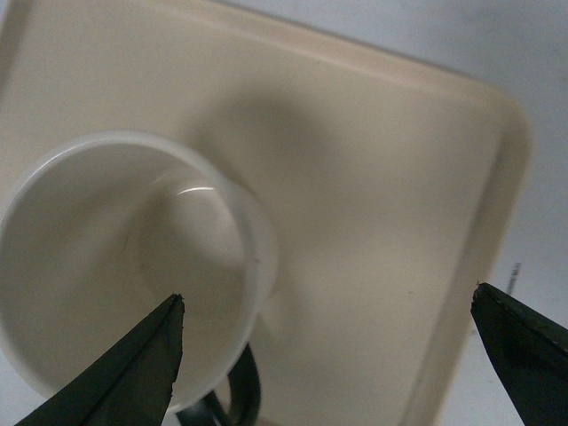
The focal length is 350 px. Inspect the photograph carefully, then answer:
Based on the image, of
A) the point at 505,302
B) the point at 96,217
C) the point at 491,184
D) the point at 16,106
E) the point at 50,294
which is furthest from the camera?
the point at 16,106

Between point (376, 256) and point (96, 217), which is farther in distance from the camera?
point (376, 256)

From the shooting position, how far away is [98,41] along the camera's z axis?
0.215 metres

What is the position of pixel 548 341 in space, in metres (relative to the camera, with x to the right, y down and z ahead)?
(0.055, 0.026, 0.074)

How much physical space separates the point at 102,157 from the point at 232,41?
11.9 centimetres

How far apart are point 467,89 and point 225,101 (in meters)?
0.134

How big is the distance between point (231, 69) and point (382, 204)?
4.59 inches

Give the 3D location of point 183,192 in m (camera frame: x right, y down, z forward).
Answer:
(-0.059, -0.015, 0.205)

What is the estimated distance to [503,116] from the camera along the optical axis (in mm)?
188

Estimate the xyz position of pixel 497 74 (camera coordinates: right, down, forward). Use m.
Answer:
(0.118, -0.079, 0.193)

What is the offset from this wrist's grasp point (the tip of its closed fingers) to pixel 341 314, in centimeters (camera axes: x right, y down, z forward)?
(2.4, 3.2, 9.6)

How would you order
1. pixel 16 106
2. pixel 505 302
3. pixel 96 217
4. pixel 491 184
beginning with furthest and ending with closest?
pixel 16 106, pixel 491 184, pixel 96 217, pixel 505 302

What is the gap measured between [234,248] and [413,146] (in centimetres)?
11.5

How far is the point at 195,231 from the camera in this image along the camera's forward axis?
8.01 inches

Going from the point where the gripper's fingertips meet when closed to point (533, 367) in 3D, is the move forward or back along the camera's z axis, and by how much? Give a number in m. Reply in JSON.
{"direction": "back", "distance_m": 0.023}

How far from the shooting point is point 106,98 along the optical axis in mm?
212

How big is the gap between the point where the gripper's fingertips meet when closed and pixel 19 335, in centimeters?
10.4

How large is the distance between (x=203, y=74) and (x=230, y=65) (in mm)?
17

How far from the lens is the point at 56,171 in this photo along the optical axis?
0.402 feet

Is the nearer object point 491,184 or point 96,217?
point 96,217

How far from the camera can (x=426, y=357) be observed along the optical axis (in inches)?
7.50

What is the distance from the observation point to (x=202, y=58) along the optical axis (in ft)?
0.680

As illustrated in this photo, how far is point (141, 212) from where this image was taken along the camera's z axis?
0.202 meters

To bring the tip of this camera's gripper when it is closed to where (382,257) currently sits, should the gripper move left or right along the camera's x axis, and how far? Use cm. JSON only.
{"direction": "right", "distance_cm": 4.6}

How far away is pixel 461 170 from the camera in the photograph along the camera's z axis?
7.59 inches

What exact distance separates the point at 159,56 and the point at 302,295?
0.538 feet

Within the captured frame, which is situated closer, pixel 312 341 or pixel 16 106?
pixel 312 341
